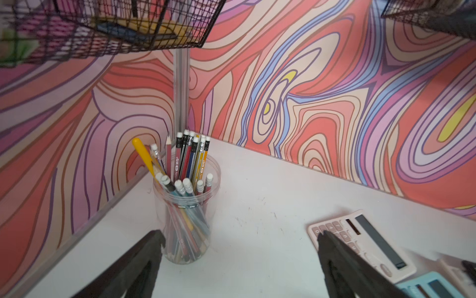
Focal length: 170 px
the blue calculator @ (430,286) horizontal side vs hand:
Right
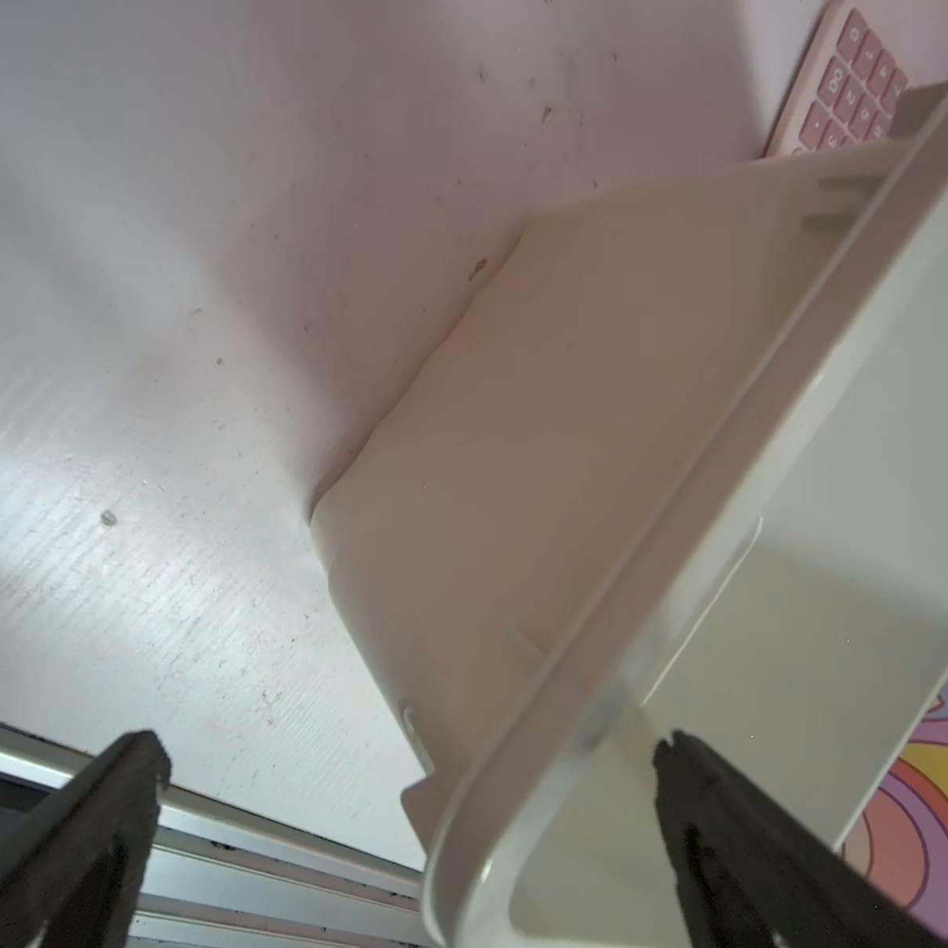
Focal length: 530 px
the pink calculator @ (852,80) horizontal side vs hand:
Right
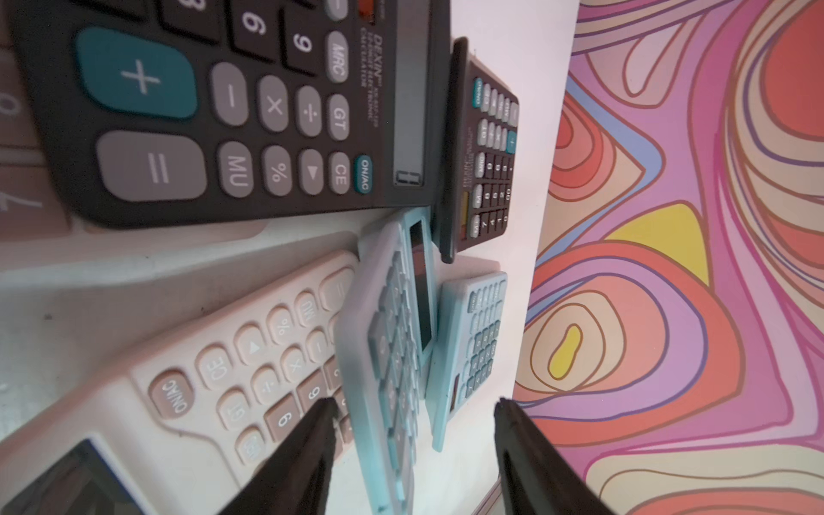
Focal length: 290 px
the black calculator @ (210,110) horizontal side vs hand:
Left
